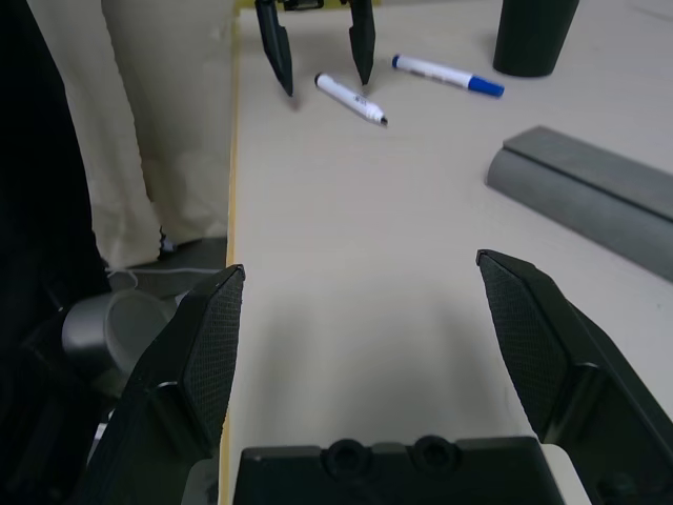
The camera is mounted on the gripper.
**Need depth of pixel (x=596, y=250) from the camera. Reply in plain English.**
I'd estimate 23.9 cm.

**please estimate depth for pixel (x=109, y=268)
Reply in plain English.**
I'd say 120.4 cm.

**Range to pixel (x=498, y=52)? Reply in plain English.**
41.8 cm or so.

**What's the camera-distance offset of pixel (x=256, y=103) beyond pixel (x=578, y=188)? Reply in plain English.**
14.8 cm, approximately.

**If I'm looking through this camera, how far away is pixel (x=182, y=359)? Reply in plain English.**
I'd estimate 8.5 cm.

**distance camera pixel (x=246, y=357)
Reply in plain English.**
The depth is 18.8 cm.

**Report the point-to-point distance between pixel (x=246, y=357) and pixel (x=256, y=103). Reply in plain English.**
I'd say 26.4 cm.

